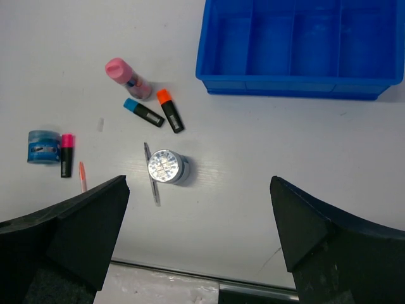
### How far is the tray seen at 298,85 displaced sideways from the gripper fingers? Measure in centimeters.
Approximately 16.9 cm right.

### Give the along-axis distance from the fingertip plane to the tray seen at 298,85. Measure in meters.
It's 0.301 m.

